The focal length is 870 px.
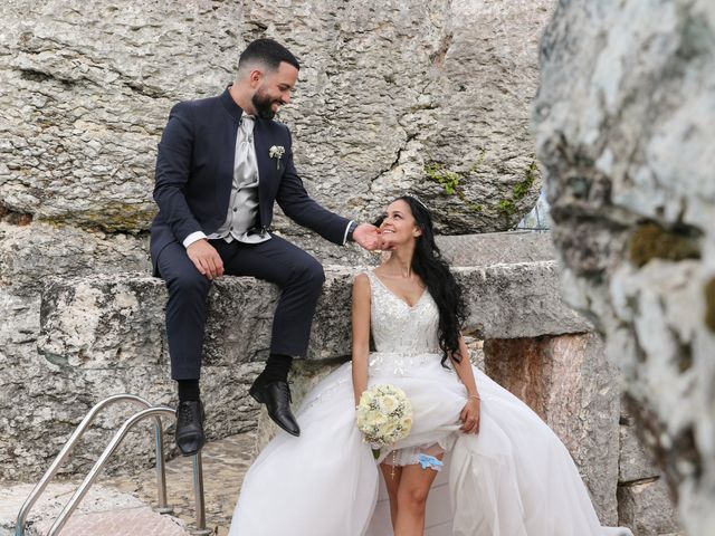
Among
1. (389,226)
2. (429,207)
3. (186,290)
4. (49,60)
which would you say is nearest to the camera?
(186,290)

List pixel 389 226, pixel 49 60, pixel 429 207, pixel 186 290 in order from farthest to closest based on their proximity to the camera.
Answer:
pixel 429 207 > pixel 49 60 > pixel 389 226 > pixel 186 290

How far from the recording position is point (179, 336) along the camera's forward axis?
3.69m

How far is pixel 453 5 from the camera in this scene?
21.0ft

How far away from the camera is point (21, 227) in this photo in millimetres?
5512

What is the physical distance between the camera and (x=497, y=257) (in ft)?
20.9

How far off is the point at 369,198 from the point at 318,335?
2.10m

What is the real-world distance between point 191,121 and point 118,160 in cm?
173

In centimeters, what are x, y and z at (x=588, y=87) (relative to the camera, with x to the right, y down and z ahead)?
(32, -25, 121)

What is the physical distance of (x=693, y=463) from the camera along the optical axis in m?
0.99

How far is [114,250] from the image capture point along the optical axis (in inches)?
225

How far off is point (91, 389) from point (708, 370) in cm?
522

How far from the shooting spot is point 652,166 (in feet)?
3.47

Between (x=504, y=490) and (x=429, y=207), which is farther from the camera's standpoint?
(x=429, y=207)

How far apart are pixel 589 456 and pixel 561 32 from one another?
14.1ft

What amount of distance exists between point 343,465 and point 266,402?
0.45m

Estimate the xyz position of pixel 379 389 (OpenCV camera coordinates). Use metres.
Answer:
(0.10, 0.55, 3.96)

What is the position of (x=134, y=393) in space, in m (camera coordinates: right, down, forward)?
(-1.47, 0.83, 5.77)

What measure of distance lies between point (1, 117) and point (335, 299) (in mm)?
2479

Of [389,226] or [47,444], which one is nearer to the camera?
[389,226]

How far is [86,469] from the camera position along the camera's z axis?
18.7ft

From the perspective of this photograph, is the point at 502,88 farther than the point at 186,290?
Yes

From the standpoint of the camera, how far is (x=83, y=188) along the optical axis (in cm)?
548
